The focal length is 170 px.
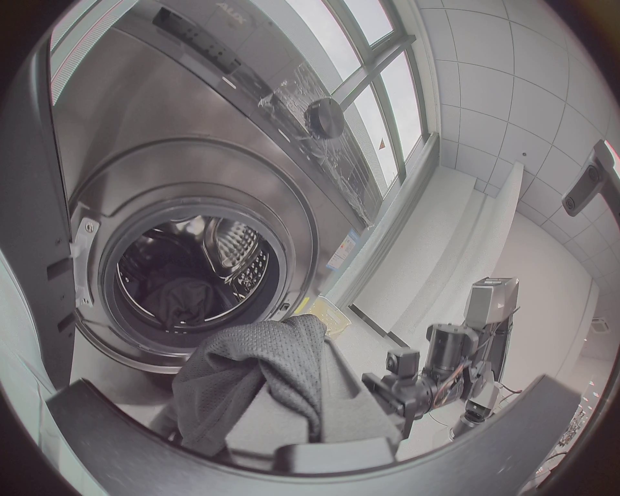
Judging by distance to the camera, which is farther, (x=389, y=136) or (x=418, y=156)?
(x=418, y=156)

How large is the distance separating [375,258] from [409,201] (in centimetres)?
90.7

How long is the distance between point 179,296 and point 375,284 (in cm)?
241.4

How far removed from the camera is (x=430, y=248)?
2094mm

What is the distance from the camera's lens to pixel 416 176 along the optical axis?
1.83m

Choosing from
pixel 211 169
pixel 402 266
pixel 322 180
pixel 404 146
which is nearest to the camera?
pixel 211 169

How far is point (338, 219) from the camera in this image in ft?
1.10

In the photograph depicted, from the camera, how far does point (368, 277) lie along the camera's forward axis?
7.428 ft

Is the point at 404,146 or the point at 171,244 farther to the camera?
the point at 404,146

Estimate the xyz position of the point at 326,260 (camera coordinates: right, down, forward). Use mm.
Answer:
(39, 29, 385)

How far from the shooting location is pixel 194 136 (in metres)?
0.13

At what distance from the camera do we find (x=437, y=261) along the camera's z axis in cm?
201.4

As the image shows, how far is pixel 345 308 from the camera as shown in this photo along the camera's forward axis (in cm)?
225.5

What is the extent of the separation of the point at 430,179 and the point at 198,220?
10.371 ft

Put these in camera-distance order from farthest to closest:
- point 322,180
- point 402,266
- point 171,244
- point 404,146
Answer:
point 402,266 > point 404,146 > point 171,244 > point 322,180

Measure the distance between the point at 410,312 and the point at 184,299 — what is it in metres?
2.56

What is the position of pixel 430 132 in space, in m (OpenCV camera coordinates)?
(1.845, -1.756, 1.899)

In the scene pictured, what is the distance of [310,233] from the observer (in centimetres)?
31.2

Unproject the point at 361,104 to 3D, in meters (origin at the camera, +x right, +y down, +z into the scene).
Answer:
(0.424, -1.164, 1.071)

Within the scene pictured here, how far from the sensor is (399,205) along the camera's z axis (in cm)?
184.7

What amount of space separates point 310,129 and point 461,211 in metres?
2.96

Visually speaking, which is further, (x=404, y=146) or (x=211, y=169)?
(x=404, y=146)

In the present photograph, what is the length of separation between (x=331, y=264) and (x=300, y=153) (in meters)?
0.27
